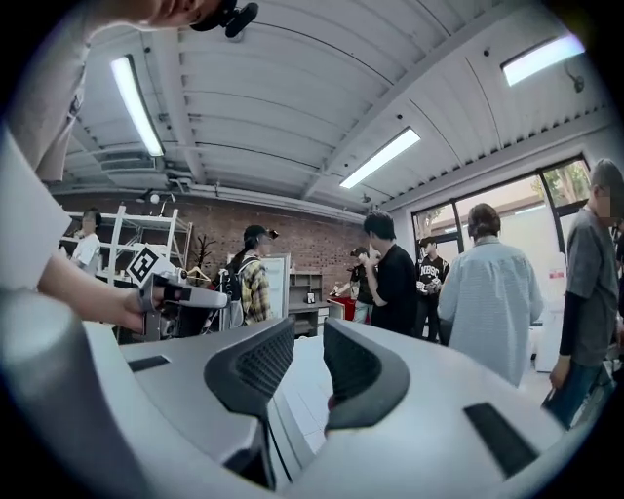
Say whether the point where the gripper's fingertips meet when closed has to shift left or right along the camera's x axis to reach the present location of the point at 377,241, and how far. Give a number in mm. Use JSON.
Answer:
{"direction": "right", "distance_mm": 453}

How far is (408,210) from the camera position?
9.509 ft

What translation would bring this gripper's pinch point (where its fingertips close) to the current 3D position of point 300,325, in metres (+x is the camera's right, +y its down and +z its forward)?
(-0.213, 1.434, 2.519)

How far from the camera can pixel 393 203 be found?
3.076m

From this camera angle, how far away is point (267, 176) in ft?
8.136

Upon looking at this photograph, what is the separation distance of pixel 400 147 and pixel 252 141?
1832mm

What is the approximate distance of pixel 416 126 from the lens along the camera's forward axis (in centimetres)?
122.8

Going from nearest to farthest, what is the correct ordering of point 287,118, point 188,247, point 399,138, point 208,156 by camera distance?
point 399,138 → point 287,118 → point 208,156 → point 188,247

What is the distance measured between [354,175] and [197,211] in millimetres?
2702

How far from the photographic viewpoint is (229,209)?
249.9cm

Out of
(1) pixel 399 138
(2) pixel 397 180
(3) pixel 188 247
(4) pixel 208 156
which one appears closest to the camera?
(1) pixel 399 138

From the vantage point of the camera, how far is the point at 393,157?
4.613ft

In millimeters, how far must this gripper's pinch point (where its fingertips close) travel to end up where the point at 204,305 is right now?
203

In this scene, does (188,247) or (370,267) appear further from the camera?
(188,247)

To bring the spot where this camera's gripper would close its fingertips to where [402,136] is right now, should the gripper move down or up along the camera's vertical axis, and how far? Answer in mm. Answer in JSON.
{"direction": "up", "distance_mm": 1142}

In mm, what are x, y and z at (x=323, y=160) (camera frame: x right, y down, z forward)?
(166, -1330, 2049)

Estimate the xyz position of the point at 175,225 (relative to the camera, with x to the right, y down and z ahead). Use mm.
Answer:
(-2094, -337, 1775)

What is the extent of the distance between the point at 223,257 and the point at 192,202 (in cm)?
122.0

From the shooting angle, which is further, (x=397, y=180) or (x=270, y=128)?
(x=397, y=180)

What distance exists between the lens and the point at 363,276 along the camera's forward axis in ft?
7.102

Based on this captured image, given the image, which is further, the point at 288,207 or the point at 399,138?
the point at 288,207

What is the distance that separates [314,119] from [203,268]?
2.738 meters

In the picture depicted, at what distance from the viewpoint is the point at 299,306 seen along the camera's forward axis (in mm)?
2502

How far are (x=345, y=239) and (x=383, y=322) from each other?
273.5 centimetres

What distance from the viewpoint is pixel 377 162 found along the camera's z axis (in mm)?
1523

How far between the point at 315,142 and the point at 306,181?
954 millimetres

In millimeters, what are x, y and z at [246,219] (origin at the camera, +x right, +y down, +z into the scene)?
(-1243, -523, 2610)
